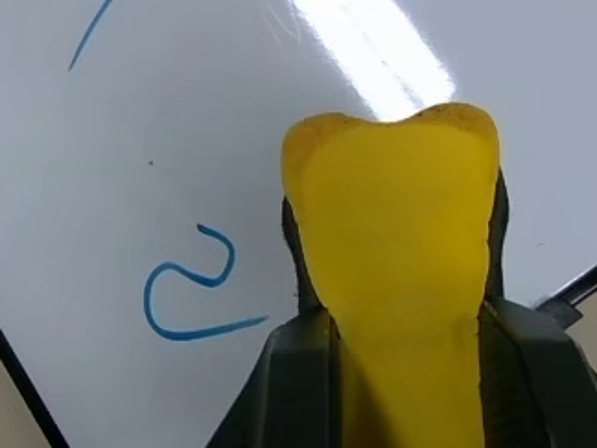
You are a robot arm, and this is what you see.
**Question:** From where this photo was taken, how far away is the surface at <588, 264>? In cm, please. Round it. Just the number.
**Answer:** 17

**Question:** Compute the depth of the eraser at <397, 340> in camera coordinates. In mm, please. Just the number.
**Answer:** 89

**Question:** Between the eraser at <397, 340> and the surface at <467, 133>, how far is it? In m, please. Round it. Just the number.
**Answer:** 0.03

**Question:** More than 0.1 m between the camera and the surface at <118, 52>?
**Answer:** Yes.

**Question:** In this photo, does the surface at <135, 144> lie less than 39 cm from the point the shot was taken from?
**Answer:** Yes.

